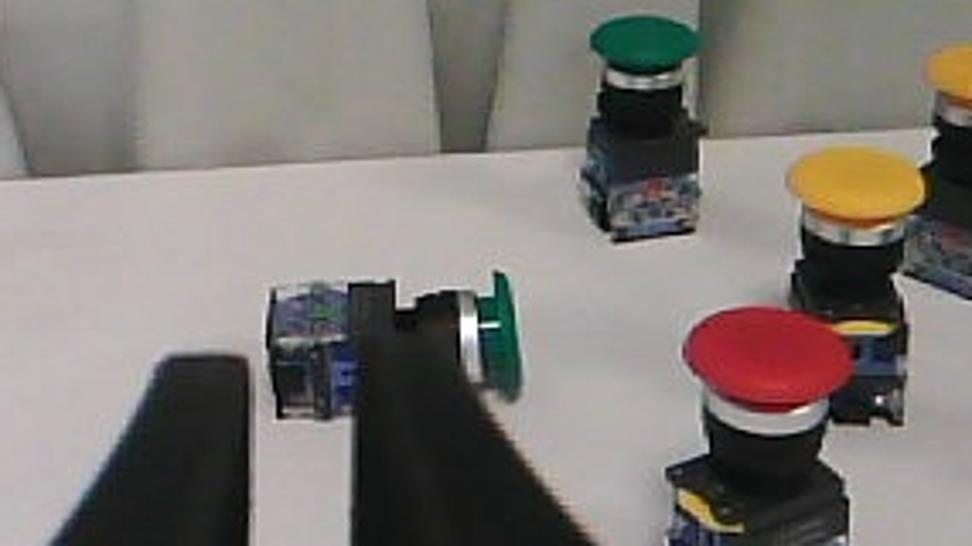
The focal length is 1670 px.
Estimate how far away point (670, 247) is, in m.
0.60
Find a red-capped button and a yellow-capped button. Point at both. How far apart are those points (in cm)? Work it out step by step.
Red-capped button: at (762, 353), depth ≈ 40.1 cm
Yellow-capped button: at (844, 182), depth ≈ 48.1 cm
Difference across the image ≈ 5.5 cm
Depth difference = 48.1 - 40.1 = 8.0 cm
Total distance = sqrt(difference across the image^2 + depth difference^2) = sqrt(5.5^2 + 8.0^2) = 9.7 cm
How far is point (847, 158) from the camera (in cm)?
49.2
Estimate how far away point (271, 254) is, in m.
0.62
